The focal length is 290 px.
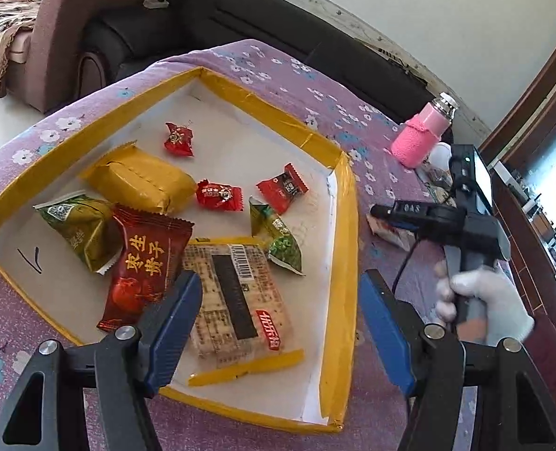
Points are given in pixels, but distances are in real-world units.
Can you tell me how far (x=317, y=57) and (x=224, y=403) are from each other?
5.295 ft

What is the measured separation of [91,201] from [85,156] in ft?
0.20

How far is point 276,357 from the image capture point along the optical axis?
17.7cm

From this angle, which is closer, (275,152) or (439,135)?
(275,152)

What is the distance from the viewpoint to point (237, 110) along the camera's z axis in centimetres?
34.4

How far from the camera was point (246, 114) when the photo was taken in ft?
1.14

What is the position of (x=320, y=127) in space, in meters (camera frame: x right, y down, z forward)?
(0.068, -0.156, 0.444)

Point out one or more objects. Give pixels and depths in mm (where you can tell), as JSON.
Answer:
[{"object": "clear biscuit pack", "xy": [237, 299]}, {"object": "dark red packet", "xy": [143, 266], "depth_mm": 146}, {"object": "gold packet", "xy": [143, 181], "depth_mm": 182}, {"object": "yellow-rimmed tray", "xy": [343, 229], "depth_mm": 283}]

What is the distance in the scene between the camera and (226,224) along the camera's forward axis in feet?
0.78

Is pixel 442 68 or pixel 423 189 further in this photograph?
pixel 442 68

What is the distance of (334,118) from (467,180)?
1.190 feet

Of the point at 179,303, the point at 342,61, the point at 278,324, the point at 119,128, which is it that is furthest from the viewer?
the point at 342,61

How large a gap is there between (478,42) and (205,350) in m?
2.15

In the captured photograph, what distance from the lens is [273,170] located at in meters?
0.32

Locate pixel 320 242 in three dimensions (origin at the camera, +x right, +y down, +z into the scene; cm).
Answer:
(4.3, 1.7, 28.8)

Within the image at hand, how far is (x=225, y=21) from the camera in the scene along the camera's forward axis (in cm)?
126.5

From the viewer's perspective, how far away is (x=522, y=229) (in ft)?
3.28

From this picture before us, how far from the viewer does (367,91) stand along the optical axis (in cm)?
145.5
